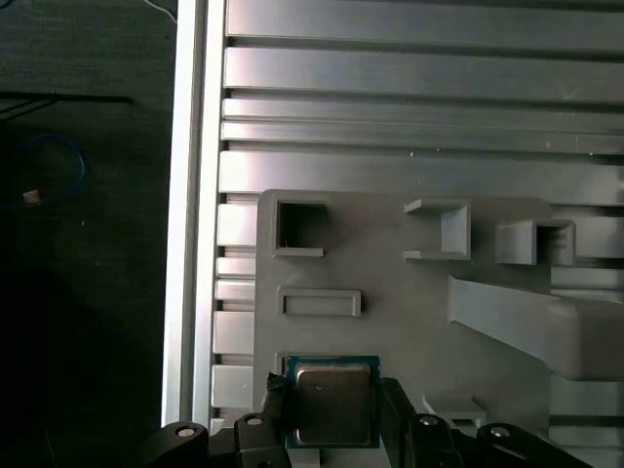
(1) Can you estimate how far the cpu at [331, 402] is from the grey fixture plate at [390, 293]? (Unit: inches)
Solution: 5.7 inches
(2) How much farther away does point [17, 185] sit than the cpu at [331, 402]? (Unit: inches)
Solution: 38.8 inches
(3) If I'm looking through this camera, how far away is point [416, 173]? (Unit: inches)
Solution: 11.4 inches
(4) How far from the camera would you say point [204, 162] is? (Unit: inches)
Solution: 11.4 inches
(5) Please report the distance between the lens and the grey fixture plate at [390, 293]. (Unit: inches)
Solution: 11.1 inches
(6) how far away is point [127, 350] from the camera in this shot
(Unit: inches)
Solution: 44.3 inches
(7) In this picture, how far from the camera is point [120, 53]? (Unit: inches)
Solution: 45.2 inches
